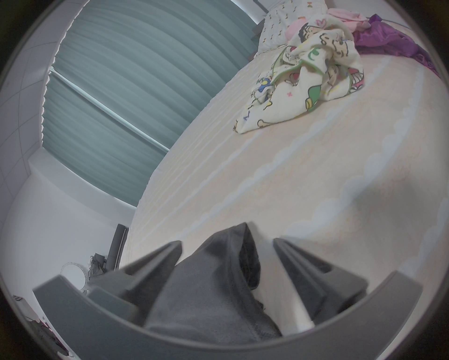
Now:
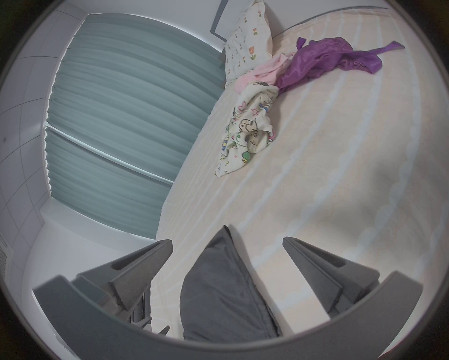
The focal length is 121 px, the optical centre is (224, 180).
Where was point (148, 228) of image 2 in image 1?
[133, 194]
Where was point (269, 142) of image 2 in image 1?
[352, 90]
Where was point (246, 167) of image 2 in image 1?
[308, 118]
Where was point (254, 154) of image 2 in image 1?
[323, 101]
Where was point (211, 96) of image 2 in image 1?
[234, 66]
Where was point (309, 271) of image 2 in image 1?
on the gripper
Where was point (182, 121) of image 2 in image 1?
[195, 84]
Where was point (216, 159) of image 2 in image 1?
[236, 113]
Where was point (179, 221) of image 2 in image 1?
[164, 193]
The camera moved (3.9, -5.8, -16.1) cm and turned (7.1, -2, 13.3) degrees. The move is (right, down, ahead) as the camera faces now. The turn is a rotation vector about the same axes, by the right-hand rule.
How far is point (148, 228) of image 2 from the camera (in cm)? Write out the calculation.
Same point in image 1: (133, 194)
Lens distortion: too large to triangulate
Depth by eye ≈ 203.1 cm
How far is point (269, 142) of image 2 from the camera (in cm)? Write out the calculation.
Same point in image 1: (352, 90)
Lens distortion: too large to triangulate
Depth by eye ≈ 25.5 cm
